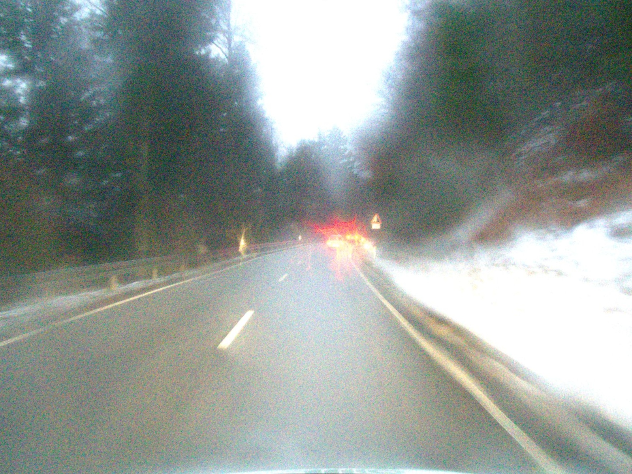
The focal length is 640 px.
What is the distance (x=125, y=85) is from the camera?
28.0 m

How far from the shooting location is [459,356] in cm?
803

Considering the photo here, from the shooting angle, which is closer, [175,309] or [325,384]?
[325,384]

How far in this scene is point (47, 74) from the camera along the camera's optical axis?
23.1m

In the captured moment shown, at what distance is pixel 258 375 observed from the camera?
6.96 metres

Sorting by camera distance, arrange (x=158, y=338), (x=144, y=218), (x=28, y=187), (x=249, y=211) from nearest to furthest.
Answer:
(x=158, y=338) → (x=28, y=187) → (x=144, y=218) → (x=249, y=211)

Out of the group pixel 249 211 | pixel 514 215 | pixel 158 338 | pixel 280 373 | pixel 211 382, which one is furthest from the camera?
pixel 249 211

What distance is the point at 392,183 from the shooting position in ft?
148

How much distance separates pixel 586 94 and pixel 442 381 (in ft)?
37.7

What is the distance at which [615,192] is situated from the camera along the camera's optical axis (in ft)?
40.5

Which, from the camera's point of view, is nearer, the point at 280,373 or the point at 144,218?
the point at 280,373

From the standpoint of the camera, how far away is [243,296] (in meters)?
15.6

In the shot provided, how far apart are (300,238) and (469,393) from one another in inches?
2891

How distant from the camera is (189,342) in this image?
8808 millimetres

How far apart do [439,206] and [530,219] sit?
1328cm

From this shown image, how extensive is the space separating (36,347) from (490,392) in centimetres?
574

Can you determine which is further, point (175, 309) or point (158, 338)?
point (175, 309)

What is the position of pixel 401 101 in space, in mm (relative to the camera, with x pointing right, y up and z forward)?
(4797, 7256, 35796)

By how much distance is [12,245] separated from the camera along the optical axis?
20066 mm

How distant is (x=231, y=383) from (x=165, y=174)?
5423 cm

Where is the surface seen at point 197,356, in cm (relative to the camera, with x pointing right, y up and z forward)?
(-148, -142, 797)

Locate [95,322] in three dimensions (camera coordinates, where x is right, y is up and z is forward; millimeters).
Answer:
(-3658, -1351, 10616)

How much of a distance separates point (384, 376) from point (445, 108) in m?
20.8
